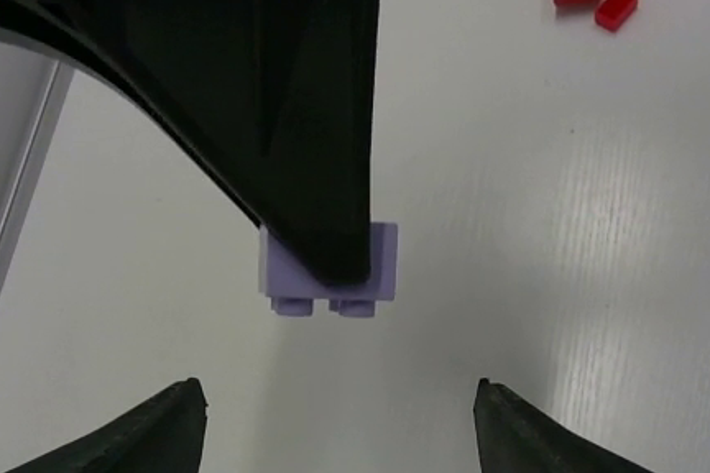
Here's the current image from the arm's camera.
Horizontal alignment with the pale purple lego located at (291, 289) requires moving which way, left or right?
left
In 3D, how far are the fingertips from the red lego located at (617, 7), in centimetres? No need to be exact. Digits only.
38
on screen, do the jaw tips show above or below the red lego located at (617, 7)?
below
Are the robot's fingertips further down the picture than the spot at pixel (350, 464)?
no
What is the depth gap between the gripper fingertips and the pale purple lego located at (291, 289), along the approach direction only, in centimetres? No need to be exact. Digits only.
2
